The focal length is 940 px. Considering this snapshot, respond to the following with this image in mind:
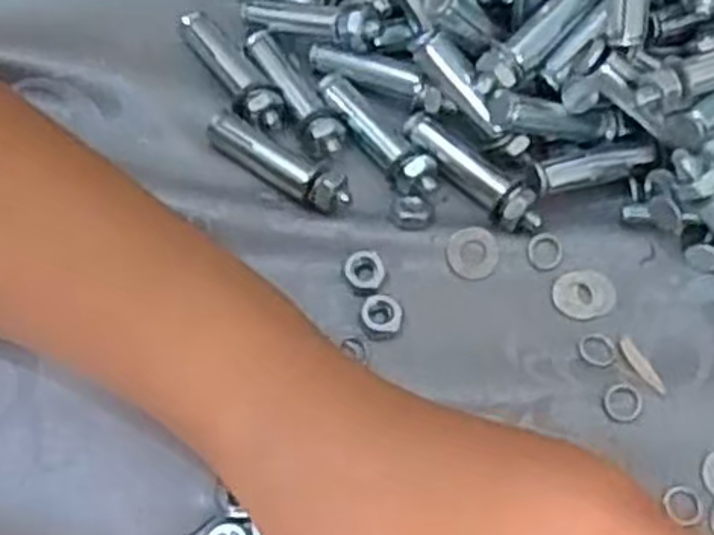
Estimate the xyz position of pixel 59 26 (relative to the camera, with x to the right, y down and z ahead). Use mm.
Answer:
(-108, -87, 339)

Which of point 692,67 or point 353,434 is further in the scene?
point 692,67

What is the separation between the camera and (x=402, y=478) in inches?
7.51

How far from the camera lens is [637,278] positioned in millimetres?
307

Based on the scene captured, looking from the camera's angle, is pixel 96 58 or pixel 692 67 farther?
pixel 96 58

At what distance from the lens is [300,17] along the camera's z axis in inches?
12.97

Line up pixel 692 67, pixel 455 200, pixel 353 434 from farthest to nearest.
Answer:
pixel 455 200
pixel 692 67
pixel 353 434

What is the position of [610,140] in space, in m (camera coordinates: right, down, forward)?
(0.085, -0.043, 0.322)

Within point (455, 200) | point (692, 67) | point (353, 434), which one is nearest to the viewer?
point (353, 434)

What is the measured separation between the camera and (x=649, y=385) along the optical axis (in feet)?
0.941

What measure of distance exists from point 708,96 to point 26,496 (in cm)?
23.5

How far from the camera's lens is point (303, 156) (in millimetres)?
316

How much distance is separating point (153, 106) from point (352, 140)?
0.229 feet

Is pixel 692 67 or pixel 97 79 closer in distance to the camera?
pixel 692 67

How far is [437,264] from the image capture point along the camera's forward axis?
0.304 meters

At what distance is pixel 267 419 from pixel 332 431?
0.049ft

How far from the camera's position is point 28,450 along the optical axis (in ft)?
0.887

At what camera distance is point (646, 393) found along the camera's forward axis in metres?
0.286

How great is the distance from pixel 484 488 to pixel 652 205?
0.492 ft

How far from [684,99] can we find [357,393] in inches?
5.80

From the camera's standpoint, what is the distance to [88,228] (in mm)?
234

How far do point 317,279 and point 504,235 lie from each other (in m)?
0.063

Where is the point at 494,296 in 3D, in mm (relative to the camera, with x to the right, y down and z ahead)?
(44, 9, 301)
